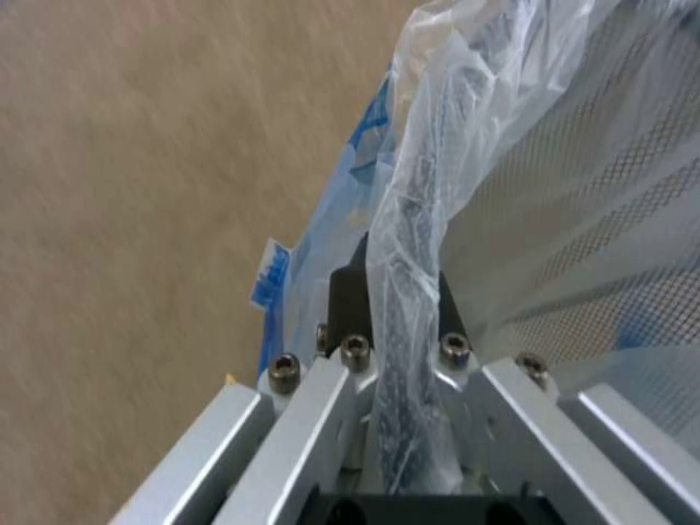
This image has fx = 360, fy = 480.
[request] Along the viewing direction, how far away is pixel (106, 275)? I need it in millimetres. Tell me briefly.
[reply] I'd estimate 395 mm.
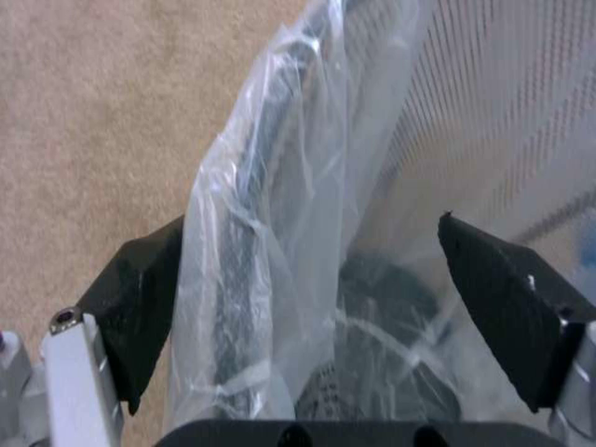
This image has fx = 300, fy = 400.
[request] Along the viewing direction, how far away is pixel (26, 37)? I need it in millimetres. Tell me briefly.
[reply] I'd estimate 370 mm.
